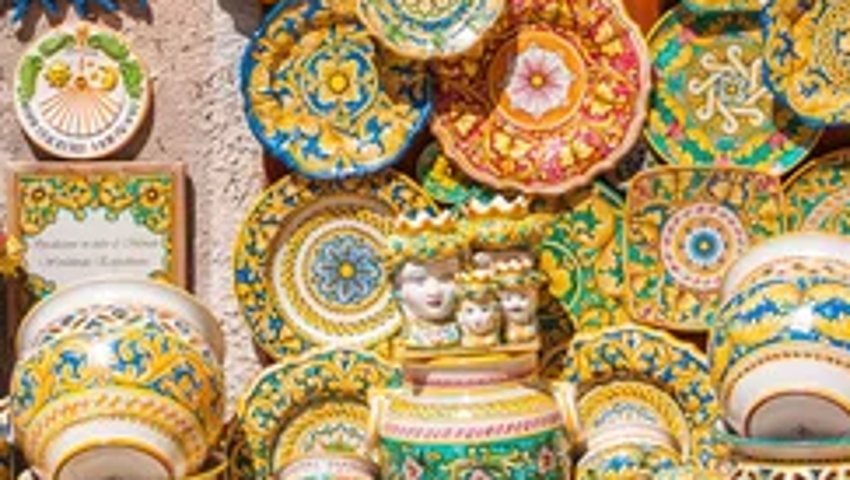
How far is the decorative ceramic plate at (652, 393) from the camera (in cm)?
516.4
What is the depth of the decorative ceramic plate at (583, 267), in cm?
523.8
